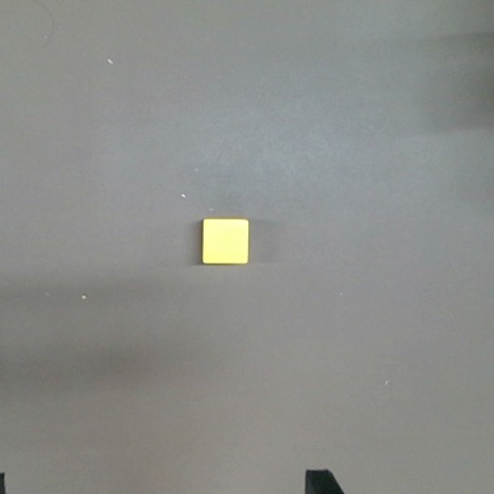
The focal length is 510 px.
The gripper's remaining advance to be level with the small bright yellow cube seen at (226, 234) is 409 mm.
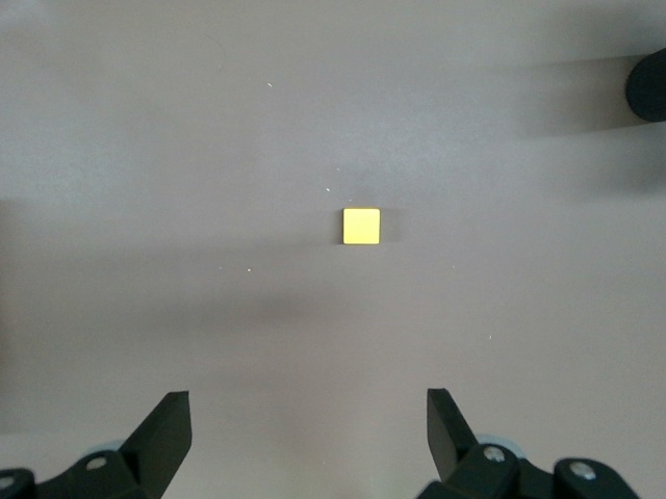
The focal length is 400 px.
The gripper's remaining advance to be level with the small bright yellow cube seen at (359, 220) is 406 mm.
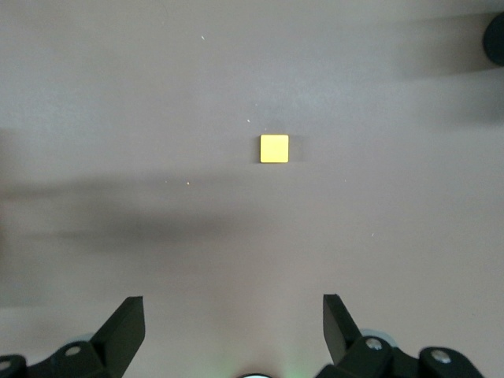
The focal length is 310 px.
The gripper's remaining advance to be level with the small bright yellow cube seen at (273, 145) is 398 mm.
